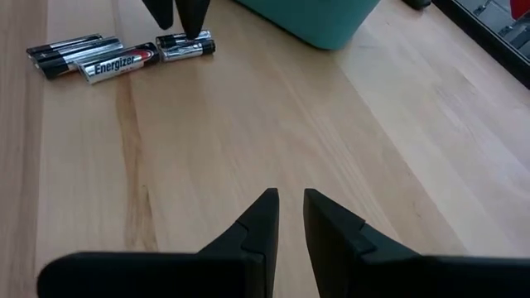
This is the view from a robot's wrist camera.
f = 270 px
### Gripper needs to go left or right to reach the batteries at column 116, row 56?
Left

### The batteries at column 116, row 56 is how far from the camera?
17.5 centimeters

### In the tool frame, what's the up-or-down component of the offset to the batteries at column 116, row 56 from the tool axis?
Up 5.2 centimeters

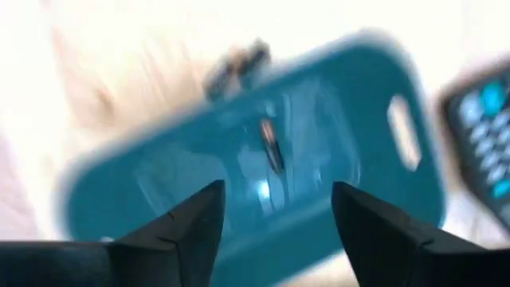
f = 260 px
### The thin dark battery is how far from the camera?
21.2 centimeters

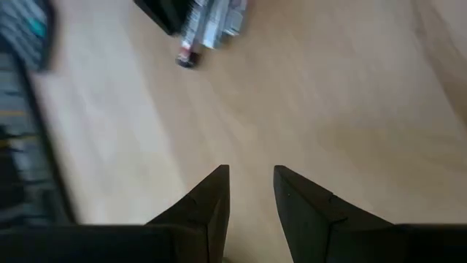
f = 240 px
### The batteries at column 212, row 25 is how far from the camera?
15.9 centimeters

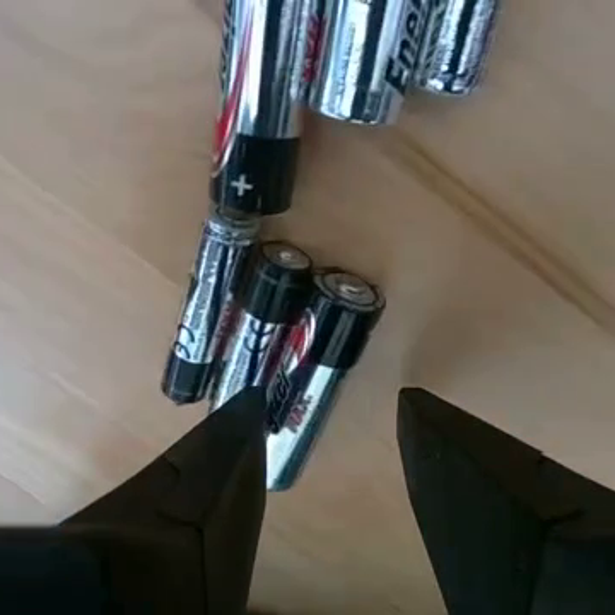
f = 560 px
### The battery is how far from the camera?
10.0 centimeters

